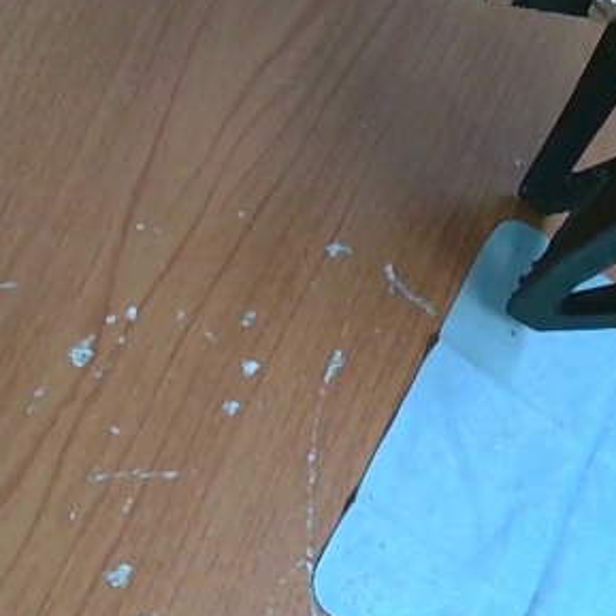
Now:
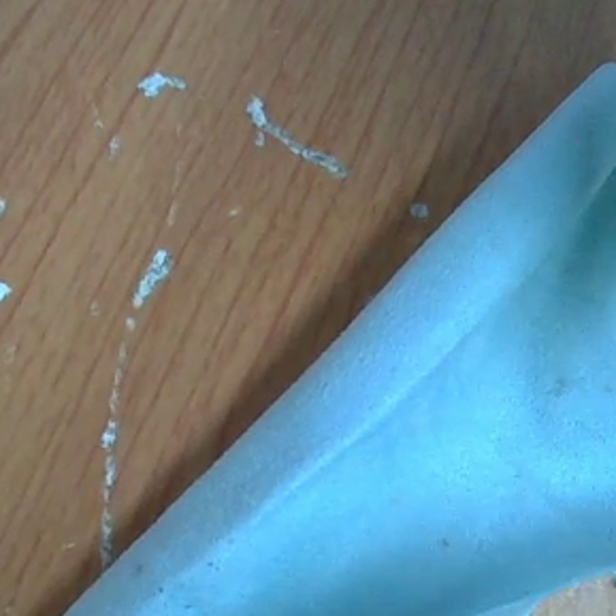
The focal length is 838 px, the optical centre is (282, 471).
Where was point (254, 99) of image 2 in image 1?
[388, 264]
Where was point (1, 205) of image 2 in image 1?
[253, 315]
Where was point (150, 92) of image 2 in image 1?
[332, 254]
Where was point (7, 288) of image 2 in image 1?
[257, 365]
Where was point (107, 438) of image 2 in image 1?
[311, 457]
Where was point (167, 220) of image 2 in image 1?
[342, 333]
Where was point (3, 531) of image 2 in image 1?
[256, 506]
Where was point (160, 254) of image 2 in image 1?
[338, 352]
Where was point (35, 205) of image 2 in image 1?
[271, 317]
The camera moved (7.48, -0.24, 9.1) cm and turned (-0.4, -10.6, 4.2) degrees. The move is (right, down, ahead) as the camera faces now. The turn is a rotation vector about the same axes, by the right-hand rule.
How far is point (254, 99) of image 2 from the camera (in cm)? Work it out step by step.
In image 1: (388, 264)
Lens distortion: small
With the camera's turn undone = (388, 264) rotated by (0.4, 10.6, -4.2) degrees = (535, 236)
Disparity in x = 535 - 254 = 281 px
Pixels from centre = 535 - 282 = 253 px
Depth = (focal length * move right - pixels from centre * move ahead) / disparity = (838 * 7.48 - 253 * 9.1) / 281 = (6268.24 - 2302.3) / 281 = 3965.94 / 281 = 14.1 cm
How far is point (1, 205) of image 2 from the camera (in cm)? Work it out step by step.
In image 1: (253, 315)
Lens distortion: small
With the camera's turn undone = (253, 315) rotated by (0.4, 10.6, -4.2) degrees = (397, 304)
Disparity in x = 397 - 1 = 396 px
Pixels from centre = 397 - 282 = 115 px
Depth = (focal length * move right - pixels from centre * move ahead) / disparity = (838 * 7.48 - 115 * 9.1) / 396 = (6268.24 - 1046.5) / 396 = 5221.74 / 396 = 13.2 cm
